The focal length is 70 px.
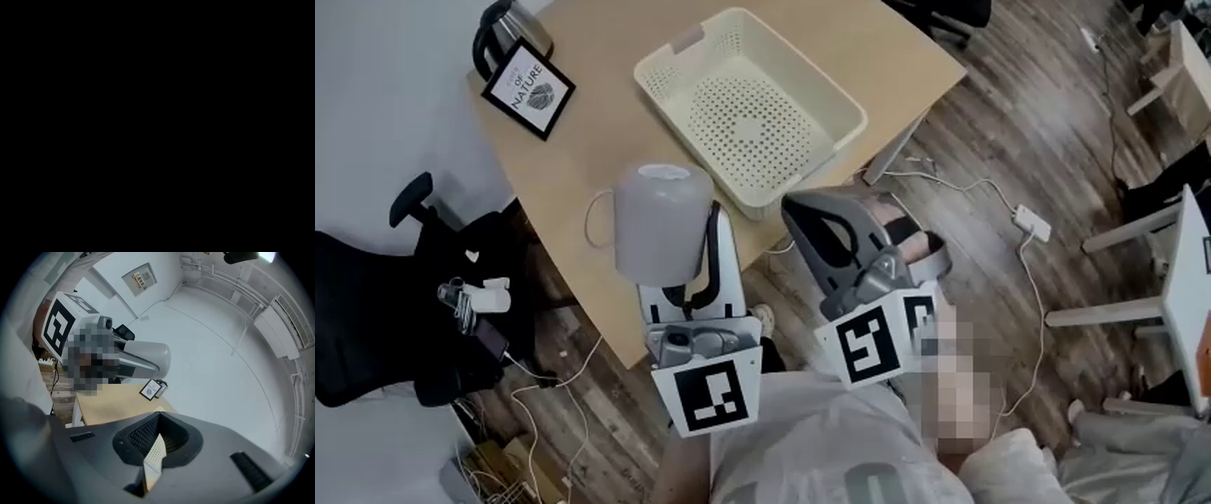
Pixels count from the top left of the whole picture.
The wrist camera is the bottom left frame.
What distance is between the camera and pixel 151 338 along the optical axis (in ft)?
4.22

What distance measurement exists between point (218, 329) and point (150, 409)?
162.1cm

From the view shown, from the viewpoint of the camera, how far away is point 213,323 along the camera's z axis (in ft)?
3.22

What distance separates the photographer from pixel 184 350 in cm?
111.8

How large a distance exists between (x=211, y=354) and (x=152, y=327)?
45.87 inches

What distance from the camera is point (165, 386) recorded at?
3.054ft

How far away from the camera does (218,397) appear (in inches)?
36.16

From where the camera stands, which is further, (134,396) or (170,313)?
(170,313)

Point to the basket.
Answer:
(154,454)

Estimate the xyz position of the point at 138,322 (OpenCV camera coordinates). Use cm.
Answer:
(-42.6, -120.1, 139.9)

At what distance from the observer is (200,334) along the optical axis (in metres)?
1.05

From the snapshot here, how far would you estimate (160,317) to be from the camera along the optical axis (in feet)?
4.21

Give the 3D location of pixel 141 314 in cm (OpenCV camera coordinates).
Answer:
(-35.1, -134.1, 130.5)

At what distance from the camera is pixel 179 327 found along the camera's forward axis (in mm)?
1161

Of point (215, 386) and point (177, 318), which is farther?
point (177, 318)

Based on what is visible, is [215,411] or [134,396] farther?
[215,411]

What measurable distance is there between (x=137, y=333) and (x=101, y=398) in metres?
1.44

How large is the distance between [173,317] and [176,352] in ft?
2.49
